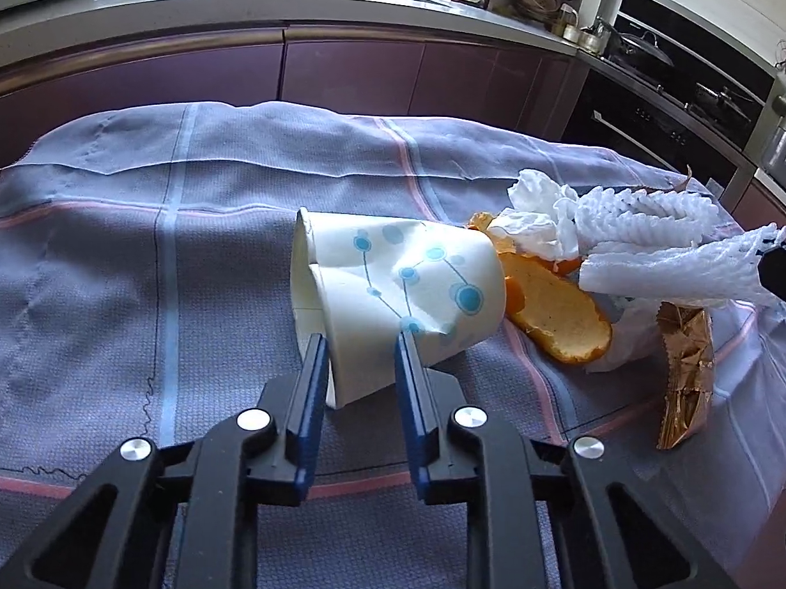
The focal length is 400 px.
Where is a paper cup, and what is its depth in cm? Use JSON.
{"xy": [367, 279], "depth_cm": 13.7}
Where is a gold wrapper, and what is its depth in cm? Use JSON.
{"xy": [683, 328], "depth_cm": 15.2}
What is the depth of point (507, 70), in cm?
102.4
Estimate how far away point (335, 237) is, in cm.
14.4
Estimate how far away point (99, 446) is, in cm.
10.1
